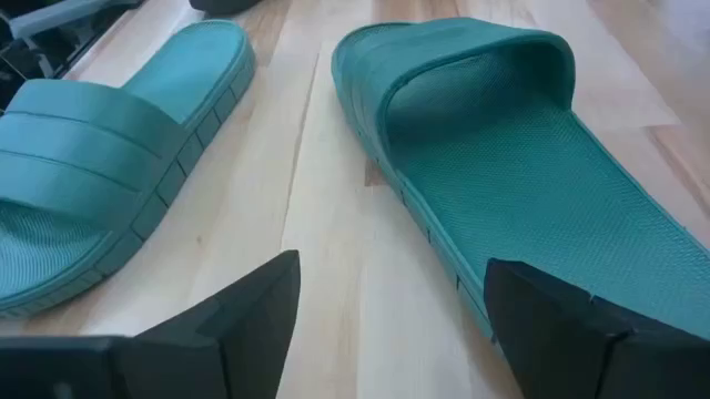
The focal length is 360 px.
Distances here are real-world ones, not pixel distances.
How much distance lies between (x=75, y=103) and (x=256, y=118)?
0.107 m

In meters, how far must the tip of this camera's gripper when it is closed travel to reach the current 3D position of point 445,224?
0.056

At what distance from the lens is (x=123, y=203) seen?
0.633 ft

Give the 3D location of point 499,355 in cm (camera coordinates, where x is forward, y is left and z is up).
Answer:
(13.5, -5.4, -5.8)

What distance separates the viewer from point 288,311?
93mm

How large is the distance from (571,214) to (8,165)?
0.272 m

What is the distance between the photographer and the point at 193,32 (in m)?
0.299

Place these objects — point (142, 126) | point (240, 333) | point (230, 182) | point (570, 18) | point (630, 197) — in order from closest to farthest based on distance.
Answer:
point (240, 333), point (630, 197), point (142, 126), point (230, 182), point (570, 18)

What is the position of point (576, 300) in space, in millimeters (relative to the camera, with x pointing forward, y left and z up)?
(72, -44, -20)

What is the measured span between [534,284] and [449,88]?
0.505 ft

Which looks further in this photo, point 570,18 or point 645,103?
point 570,18

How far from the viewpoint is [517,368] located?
8.6cm

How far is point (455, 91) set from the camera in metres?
0.205

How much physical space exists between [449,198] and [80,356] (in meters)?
0.147

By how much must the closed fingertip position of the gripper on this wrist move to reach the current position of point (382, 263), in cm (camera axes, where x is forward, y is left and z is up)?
(6.6, -0.2, -1.2)

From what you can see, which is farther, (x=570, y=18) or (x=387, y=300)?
(x=570, y=18)

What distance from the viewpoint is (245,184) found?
224 millimetres

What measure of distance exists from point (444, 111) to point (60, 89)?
0.214 m

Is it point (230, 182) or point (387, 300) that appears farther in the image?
point (230, 182)

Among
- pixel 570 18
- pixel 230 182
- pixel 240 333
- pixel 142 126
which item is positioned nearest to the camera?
pixel 240 333

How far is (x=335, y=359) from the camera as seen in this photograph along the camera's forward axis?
150mm

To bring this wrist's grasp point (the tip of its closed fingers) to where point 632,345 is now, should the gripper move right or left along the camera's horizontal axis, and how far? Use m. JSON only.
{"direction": "right", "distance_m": 0.032}

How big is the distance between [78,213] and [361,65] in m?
0.161

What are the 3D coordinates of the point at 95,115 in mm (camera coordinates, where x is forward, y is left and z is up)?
(193, 141, 46)

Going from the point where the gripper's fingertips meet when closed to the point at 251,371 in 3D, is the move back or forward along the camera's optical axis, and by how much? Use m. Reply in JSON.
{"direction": "back", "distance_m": 0.039}

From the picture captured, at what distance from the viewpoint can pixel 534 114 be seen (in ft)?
0.594

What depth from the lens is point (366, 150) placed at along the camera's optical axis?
22.4 cm
